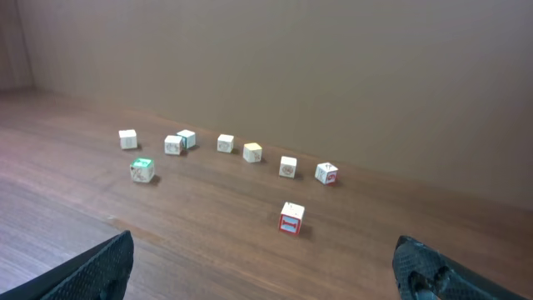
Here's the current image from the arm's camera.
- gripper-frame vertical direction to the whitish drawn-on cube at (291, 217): down
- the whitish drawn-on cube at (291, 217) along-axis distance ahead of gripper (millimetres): 231
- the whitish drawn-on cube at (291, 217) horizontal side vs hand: right
